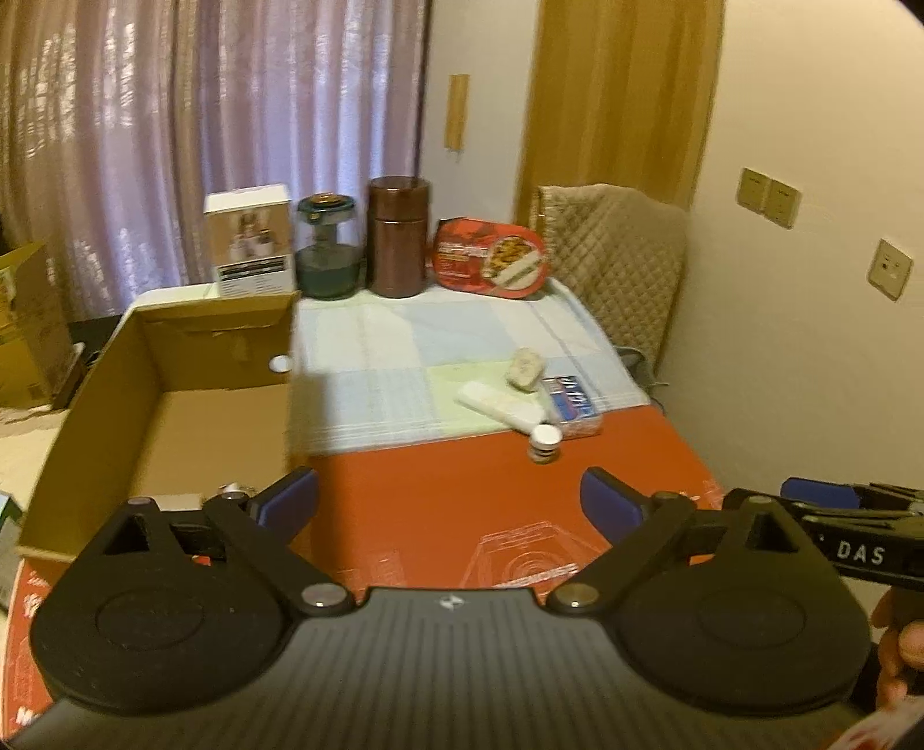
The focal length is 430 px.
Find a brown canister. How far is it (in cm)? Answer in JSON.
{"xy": [400, 237], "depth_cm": 66.9}
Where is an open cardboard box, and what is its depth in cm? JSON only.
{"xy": [174, 370], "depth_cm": 45.8}
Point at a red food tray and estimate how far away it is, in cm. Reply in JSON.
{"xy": [491, 258], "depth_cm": 72.8}
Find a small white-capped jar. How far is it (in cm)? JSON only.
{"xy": [544, 442], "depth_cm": 43.6}
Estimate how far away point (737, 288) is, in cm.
83.4
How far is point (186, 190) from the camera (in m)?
1.187
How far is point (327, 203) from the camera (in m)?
0.624
